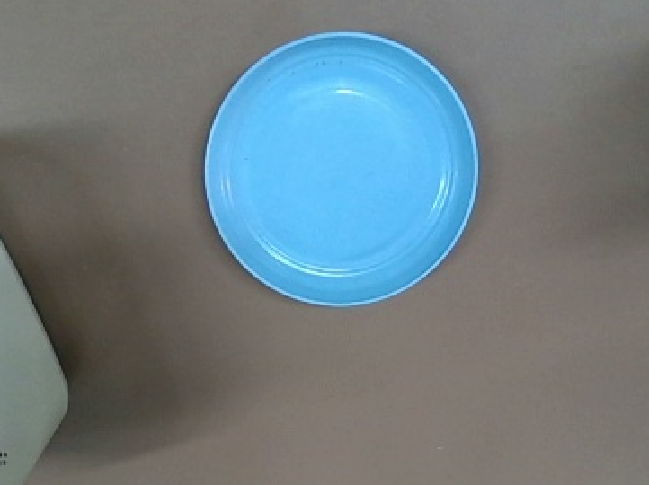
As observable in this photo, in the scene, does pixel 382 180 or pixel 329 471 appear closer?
pixel 382 180

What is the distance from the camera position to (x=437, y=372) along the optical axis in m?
0.580

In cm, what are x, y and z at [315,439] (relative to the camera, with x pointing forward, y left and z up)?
(58.9, 0.8, -17.0)

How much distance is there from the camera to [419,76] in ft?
1.657

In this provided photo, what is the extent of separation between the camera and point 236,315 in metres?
0.557

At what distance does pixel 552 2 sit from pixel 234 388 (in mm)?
382

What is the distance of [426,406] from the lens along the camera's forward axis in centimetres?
58.8

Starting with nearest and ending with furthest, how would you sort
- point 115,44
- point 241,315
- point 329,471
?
1. point 115,44
2. point 241,315
3. point 329,471

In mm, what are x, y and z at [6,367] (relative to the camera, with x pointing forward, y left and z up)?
(454, 212, -83)

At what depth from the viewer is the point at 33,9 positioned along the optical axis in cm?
49.2

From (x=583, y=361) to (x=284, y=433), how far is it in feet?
0.858

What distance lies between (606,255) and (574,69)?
15.0 centimetres

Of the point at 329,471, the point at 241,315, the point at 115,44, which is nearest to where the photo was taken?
the point at 115,44

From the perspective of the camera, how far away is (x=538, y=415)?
1.959 ft

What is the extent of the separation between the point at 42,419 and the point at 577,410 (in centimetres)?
43.9

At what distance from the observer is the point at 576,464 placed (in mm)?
612

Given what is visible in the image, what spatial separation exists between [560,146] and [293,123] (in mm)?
204

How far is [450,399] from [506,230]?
0.151 m

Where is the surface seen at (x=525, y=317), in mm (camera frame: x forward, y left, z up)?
(573, -166, -62)

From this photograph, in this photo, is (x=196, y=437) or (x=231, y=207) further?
(x=196, y=437)

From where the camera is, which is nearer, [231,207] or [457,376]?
[231,207]

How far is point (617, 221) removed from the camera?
1.832ft

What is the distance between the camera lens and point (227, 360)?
0.566 m
